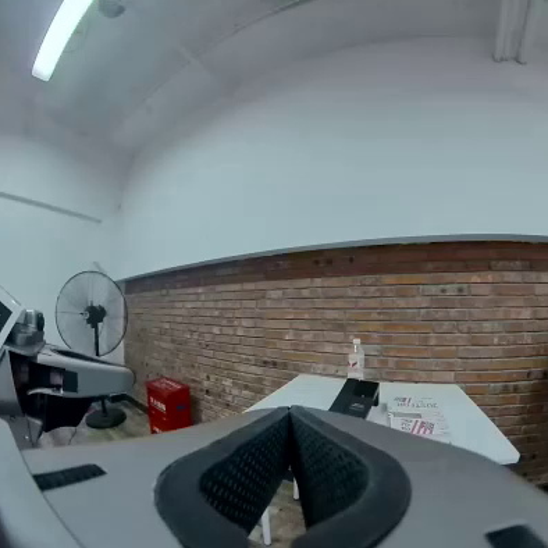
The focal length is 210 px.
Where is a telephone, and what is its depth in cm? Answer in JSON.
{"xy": [353, 397], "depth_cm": 64.6}
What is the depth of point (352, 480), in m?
0.06
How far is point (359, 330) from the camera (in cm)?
104.1
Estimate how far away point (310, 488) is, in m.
0.08
